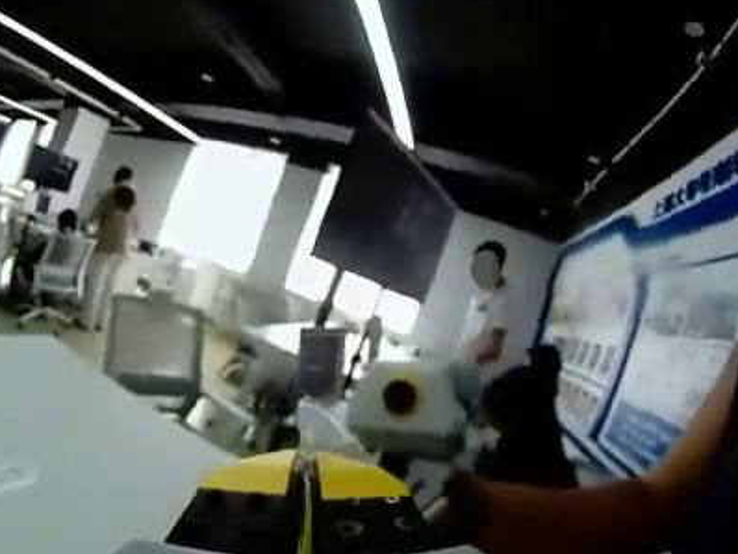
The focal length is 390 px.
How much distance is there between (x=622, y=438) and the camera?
1557 mm

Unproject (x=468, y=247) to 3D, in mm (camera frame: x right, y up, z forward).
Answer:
(1110, 319, 4265)

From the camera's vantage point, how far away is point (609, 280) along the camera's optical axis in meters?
2.518

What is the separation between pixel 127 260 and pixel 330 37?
262.7 centimetres

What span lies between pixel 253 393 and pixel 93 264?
189.1 centimetres

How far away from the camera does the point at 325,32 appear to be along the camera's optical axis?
248.6cm

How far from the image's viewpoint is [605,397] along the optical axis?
1955mm

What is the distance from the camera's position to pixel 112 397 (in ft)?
2.639

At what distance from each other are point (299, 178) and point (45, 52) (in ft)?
12.221

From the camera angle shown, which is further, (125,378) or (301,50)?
(301,50)

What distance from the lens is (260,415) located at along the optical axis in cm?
216.4

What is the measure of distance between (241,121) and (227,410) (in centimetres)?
374.4

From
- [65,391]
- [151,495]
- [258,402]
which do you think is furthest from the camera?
[258,402]

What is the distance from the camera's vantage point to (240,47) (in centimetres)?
269.0

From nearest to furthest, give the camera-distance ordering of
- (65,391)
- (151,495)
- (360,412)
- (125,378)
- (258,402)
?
(360,412), (151,495), (65,391), (125,378), (258,402)

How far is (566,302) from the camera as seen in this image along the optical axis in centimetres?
340.2

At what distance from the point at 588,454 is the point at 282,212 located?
13.627 feet

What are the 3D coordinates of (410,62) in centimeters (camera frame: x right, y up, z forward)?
(35.2, 153.4, 251.9)

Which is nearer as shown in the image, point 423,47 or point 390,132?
point 390,132

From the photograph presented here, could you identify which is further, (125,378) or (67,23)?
(67,23)

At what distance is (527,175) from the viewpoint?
3.415m

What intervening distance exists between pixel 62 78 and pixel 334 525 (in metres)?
5.838

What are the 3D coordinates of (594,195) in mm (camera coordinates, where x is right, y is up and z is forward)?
(2156, 731, 3206)
